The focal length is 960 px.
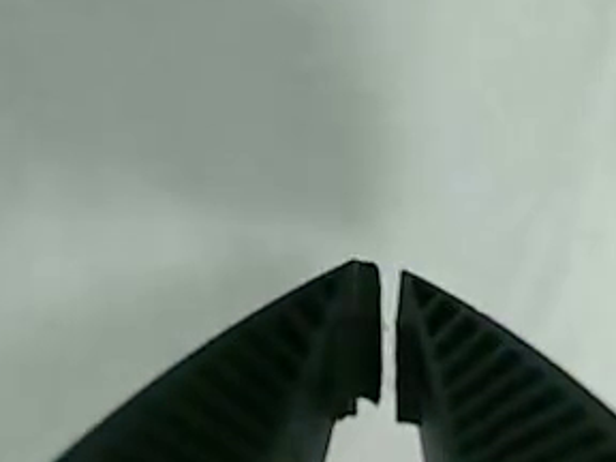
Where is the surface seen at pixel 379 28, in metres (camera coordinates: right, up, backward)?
(0.009, 0.026, -0.124)

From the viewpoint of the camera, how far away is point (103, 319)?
0.469 ft

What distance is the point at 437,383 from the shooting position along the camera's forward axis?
10.3 cm

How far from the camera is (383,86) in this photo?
12.7cm

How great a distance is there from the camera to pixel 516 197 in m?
0.132

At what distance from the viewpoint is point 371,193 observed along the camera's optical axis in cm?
13.3

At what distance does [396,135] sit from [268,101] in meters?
0.018

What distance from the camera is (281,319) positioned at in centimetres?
11.5

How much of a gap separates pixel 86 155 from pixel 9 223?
15 mm

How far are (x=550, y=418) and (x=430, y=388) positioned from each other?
0.014m

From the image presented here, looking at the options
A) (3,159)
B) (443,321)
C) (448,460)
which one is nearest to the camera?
(448,460)

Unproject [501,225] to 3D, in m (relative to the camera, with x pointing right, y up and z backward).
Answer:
(0.027, 0.001, -0.133)

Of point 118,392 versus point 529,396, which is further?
point 118,392

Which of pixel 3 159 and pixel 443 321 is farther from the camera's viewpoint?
pixel 3 159

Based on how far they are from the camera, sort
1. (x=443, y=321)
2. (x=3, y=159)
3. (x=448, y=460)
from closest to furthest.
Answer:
(x=448, y=460), (x=443, y=321), (x=3, y=159)

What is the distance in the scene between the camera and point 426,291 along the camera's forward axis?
11.9cm

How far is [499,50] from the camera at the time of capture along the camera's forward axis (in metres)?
0.124

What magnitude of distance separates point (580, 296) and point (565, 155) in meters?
0.022

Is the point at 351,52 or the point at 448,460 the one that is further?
the point at 351,52

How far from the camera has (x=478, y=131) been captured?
0.421 ft

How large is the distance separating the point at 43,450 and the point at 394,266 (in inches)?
2.33

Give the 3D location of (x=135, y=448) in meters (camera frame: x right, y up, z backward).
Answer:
(-0.016, -0.020, -0.096)
